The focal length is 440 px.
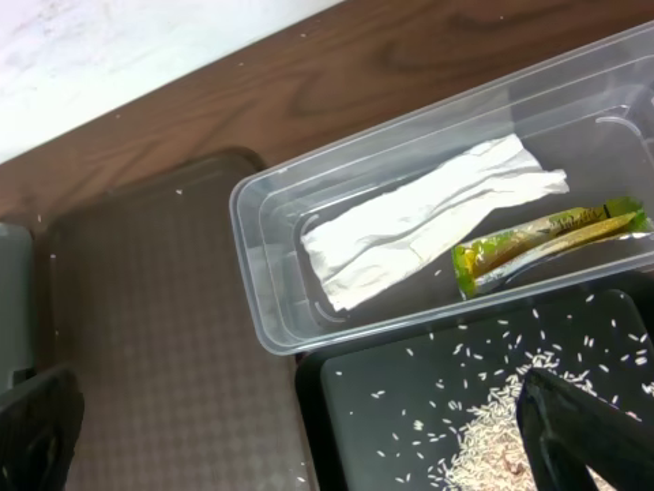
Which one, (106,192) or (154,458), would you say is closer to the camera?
(154,458)

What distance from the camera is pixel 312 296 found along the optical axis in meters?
0.394

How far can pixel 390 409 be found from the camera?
37.1 cm

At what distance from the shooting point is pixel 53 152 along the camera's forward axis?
0.526 m

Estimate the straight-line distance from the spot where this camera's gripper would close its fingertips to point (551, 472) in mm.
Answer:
51

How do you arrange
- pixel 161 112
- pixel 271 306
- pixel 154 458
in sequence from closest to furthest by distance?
pixel 271 306 → pixel 154 458 → pixel 161 112

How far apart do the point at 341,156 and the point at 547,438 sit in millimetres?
296

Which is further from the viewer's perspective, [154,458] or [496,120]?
[154,458]

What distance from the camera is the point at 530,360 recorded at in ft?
1.142

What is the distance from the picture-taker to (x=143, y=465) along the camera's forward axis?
16.65 inches

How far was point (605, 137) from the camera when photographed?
355 mm

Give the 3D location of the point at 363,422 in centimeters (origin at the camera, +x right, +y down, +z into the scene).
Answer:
(3.0, 14.8, 37.5)

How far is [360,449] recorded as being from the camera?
372 millimetres

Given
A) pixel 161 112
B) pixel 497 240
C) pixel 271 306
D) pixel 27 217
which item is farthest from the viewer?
pixel 27 217

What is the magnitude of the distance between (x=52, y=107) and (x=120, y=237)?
0.171 meters

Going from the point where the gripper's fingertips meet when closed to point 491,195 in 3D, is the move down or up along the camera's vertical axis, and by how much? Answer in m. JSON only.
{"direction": "up", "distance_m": 0.074}

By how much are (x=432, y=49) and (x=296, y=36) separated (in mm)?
140

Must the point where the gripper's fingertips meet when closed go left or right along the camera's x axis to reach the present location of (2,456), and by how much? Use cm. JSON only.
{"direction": "left", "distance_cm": 4.6}

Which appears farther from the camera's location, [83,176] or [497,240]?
[83,176]

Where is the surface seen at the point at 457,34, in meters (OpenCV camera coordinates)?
(0.117, -0.191, 0.407)

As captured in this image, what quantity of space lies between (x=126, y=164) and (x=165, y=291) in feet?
0.524

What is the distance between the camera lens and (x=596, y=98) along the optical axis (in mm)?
343

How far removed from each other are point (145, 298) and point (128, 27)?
26.6 centimetres

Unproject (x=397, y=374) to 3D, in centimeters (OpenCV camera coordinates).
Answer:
(5.8, 10.7, 37.3)

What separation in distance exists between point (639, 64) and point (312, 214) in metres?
0.261

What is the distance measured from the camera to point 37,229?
514 mm

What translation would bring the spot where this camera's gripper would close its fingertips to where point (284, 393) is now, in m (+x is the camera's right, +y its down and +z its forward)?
(-0.032, 0.098, 0.301)
